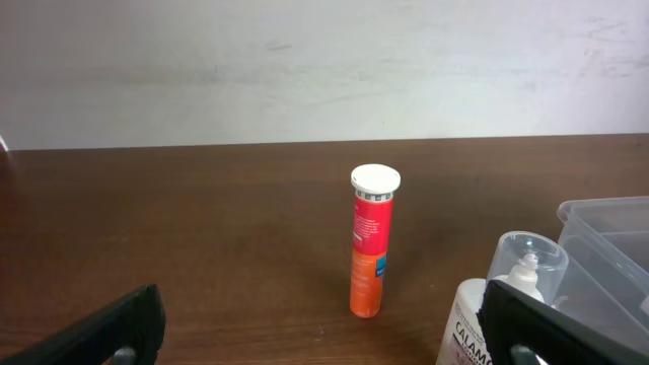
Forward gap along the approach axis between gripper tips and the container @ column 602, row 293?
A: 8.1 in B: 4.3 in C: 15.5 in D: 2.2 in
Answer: B
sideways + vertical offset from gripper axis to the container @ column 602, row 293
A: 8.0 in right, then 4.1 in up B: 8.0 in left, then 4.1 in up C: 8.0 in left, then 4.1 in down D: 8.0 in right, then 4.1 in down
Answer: D
